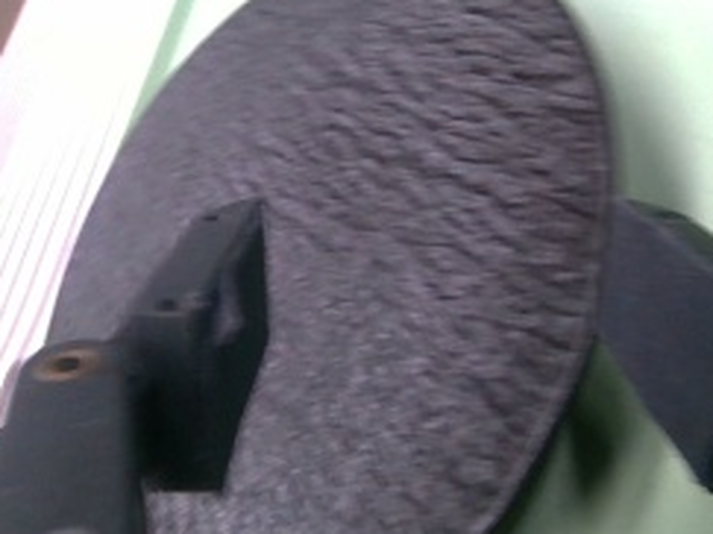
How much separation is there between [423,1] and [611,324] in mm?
121

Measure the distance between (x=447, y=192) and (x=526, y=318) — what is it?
0.131ft

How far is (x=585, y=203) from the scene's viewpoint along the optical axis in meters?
0.129

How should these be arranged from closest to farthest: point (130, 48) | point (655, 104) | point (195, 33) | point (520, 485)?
point (520, 485) < point (655, 104) < point (195, 33) < point (130, 48)

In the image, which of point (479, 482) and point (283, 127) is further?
point (283, 127)

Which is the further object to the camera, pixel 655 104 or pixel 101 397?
pixel 655 104

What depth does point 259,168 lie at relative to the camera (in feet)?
0.674

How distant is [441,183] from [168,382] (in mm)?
98

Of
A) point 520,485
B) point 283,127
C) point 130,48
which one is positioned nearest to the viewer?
point 520,485

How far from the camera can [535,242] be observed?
0.442 ft

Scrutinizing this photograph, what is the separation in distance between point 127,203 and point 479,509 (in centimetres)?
18.5

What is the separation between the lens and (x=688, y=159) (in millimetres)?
135

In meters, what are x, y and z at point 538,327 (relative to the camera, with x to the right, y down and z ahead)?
(0.037, 0.012, 0.128)

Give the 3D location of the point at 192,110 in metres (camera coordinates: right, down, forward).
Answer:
(-0.063, -0.061, 0.245)

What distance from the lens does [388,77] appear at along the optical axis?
181 mm

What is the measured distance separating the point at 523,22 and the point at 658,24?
0.105ft

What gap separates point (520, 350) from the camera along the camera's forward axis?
0.129 m

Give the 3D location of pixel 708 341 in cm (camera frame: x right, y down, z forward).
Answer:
(4.2, 0.9, 7.5)

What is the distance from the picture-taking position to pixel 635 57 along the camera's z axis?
15.1 centimetres

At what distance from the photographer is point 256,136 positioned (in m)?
0.213

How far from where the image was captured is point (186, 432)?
7.8 cm

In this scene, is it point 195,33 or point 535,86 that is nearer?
point 535,86

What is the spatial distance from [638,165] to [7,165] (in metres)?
0.406
